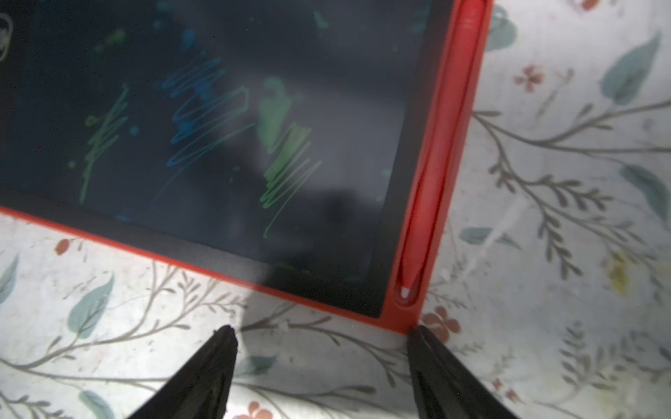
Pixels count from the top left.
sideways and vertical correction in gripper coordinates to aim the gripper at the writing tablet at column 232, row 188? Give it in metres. left by 0.040 m; up by 0.049 m
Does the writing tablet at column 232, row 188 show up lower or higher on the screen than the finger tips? higher
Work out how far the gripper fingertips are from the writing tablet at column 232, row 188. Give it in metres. roughly 0.070 m
